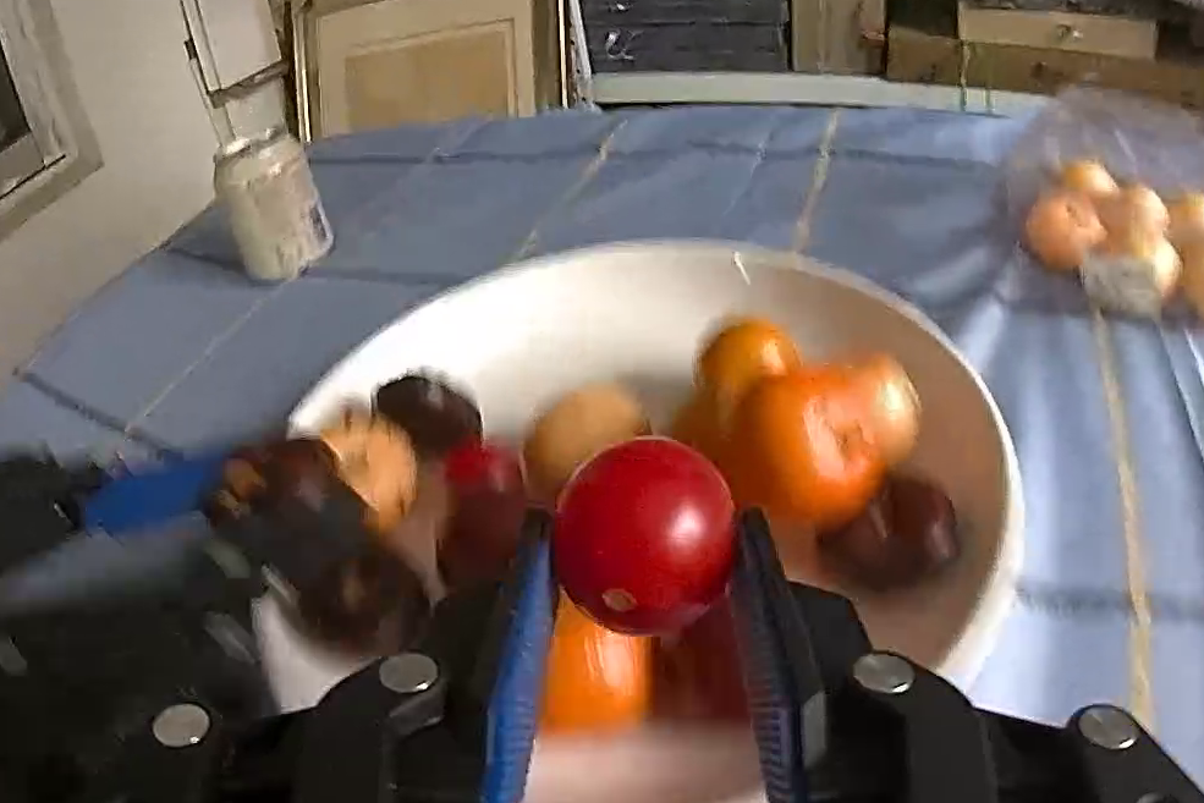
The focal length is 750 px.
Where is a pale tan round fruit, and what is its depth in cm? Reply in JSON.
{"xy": [588, 421], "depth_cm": 25.2}
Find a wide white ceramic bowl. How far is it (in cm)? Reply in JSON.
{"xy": [663, 791], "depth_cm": 16.6}
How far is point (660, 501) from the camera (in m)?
0.111
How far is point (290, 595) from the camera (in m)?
0.217
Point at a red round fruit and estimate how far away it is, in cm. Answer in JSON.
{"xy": [642, 537], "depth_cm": 10.9}
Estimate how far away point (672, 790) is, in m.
0.166
